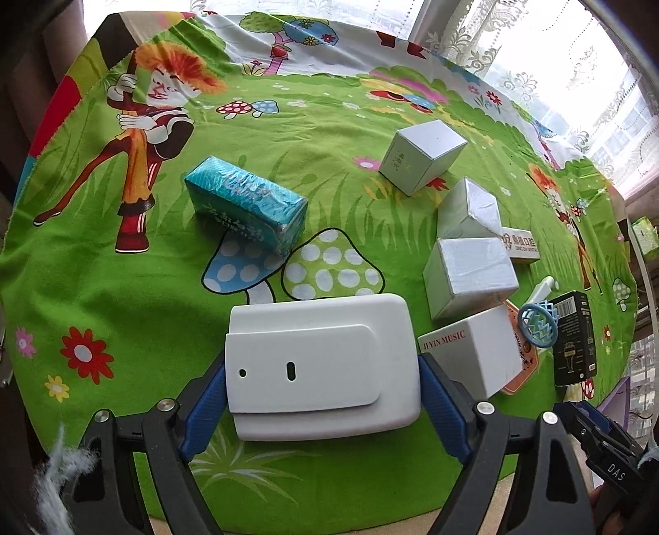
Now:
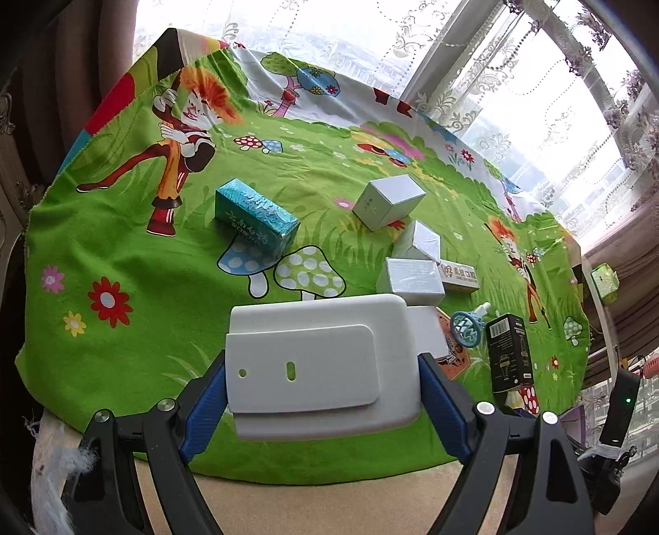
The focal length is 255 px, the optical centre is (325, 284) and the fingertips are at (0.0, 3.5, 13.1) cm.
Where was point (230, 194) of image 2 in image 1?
[203, 181]
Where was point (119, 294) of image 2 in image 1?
[94, 344]
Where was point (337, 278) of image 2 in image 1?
[372, 271]
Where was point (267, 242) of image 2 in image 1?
[264, 238]
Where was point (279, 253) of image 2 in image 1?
[285, 249]
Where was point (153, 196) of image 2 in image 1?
[117, 203]
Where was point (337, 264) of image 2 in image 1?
[369, 251]
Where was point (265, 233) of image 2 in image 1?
[258, 227]
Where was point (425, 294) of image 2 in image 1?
[496, 290]
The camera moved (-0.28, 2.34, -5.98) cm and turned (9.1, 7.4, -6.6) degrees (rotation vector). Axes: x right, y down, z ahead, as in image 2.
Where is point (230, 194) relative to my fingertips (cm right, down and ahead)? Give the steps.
In image 1: (203, 181)
Lens distortion: large, but it has little effect on this depth
With the camera's turn undone = (203, 181) rotated by (-9.1, -7.4, 6.6) degrees = (179, 205)
Parallax in x = 179 − 230 = -51 px
Pixels from centre = 179 − 325 = -146 px
Depth = (focal length × move right − pixels from centre × move ahead) / parallax = (255 × (-0.28) − (-146) × (-5.98)) / (-51) = (-71.4 − 873.08) / (-51) = -944.48 / (-51) = 18.5 cm
Right of the camera ≈ -7.6 cm
Down from the camera ≈ -7.2 cm
From the fingertips = (right, down, depth) − fingertips = (-7.6, -7.2, 18.5) − (0.0, 3.5, 13.1) = (-7.6, -10.7, 5.4) cm
Between the fingers? no
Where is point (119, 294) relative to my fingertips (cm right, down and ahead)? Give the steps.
In image 1: (94, 344)
Lens distortion: too large to triangulate
Depth ≈ 13.2 cm
Right of the camera ≈ -14.0 cm
Down from the camera ≈ 0.7 cm
From the fingertips = (right, down, depth) − fingertips = (-14.0, 0.7, 13.2) − (0.0, 3.5, 13.1) = (-14.0, -2.8, 0.1) cm
Between the fingers? no
